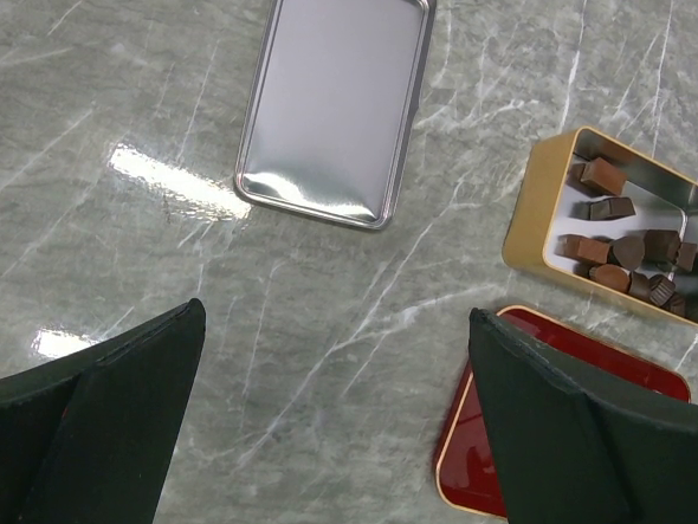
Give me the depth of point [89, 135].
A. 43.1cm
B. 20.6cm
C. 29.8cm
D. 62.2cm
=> C.
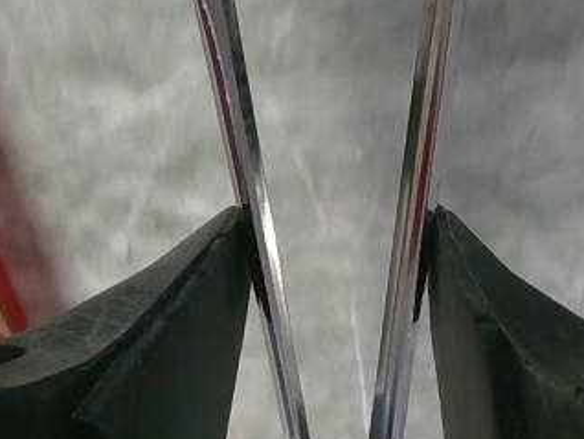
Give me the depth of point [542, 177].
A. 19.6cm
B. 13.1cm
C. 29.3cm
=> A.
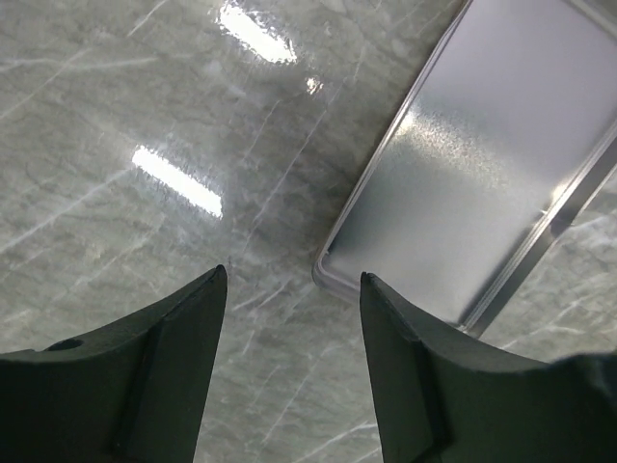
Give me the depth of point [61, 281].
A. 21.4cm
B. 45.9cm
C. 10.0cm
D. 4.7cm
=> A.
